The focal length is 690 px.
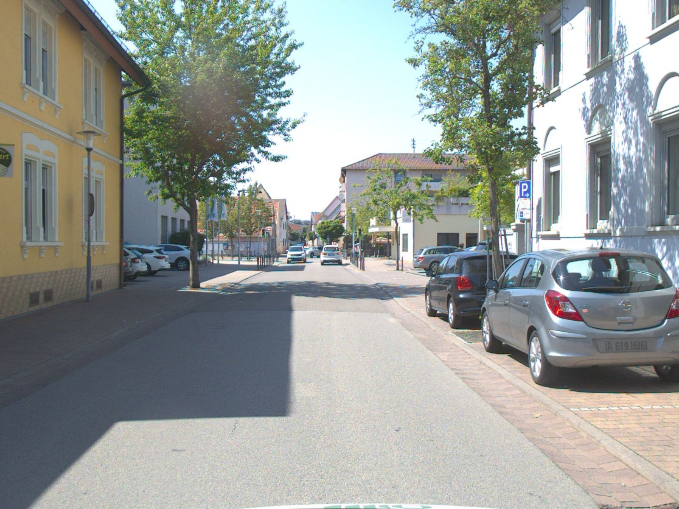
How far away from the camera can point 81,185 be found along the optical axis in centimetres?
1952

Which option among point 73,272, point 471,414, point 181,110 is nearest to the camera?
point 471,414

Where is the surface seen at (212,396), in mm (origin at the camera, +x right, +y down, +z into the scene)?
(-1455, 1553, 7854)

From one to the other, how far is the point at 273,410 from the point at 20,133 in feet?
36.5

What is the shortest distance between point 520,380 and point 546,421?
4.21 feet

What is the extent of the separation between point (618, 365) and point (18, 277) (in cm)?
1254

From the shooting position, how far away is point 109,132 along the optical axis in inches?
893

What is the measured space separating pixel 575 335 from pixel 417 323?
757 cm

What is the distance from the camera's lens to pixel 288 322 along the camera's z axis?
48.6 feet

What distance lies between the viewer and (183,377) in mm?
9104

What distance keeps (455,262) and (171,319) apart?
281 inches

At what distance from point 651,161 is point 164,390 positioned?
28.6 feet

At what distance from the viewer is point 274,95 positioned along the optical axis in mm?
24071

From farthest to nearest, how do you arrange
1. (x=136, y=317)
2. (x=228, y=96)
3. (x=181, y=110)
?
(x=181, y=110), (x=228, y=96), (x=136, y=317)

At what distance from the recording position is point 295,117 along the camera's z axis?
92.1 ft

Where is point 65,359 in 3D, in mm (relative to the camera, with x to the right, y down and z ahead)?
(-4361, 1598, 10952)

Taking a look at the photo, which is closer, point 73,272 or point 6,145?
point 6,145

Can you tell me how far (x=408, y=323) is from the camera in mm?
14513

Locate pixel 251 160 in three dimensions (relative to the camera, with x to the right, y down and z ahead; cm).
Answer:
(-369, -375, 2865)

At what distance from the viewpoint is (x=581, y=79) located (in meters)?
14.5

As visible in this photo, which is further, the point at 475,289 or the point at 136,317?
the point at 136,317

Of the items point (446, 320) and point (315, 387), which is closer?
point (315, 387)

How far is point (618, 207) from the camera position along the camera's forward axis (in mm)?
12932
